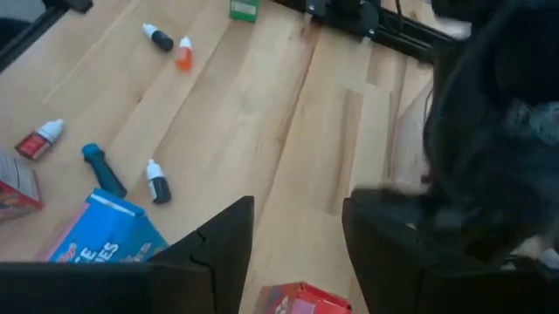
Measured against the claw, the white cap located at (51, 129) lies left.
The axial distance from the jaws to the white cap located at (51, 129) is nineteen centimetres.
